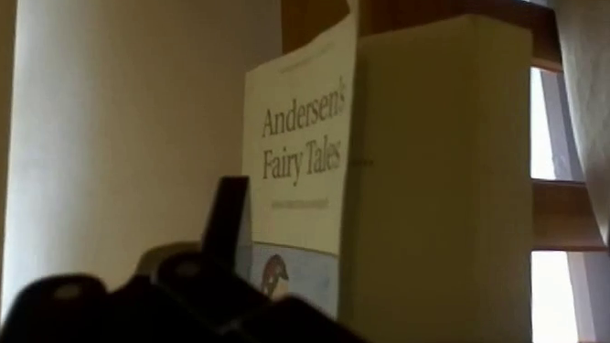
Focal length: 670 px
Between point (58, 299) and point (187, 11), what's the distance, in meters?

0.256 meters

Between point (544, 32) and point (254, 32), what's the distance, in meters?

0.153 meters

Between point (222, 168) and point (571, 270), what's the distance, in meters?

0.238 meters

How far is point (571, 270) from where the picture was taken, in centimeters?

43.1 centimeters

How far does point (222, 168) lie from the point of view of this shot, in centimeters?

34.2 centimeters

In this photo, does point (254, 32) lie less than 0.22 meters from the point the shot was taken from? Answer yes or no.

no

